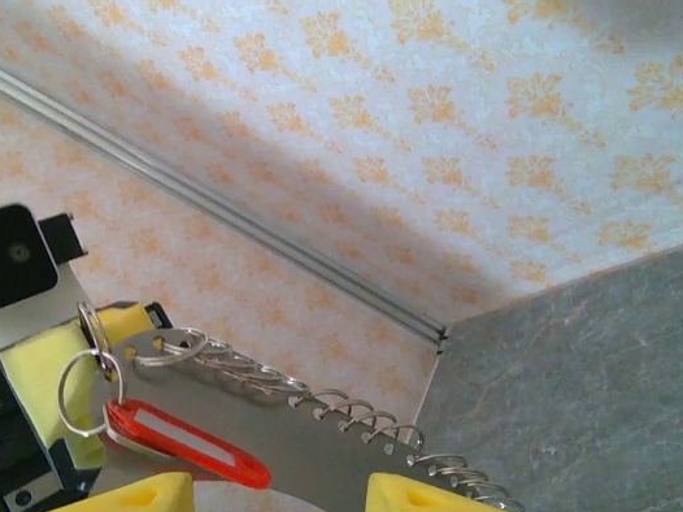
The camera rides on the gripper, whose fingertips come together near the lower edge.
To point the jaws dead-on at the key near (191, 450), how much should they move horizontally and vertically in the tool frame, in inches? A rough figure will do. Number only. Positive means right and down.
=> [-1, 1]
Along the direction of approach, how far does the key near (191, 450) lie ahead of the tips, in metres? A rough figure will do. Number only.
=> 0.04
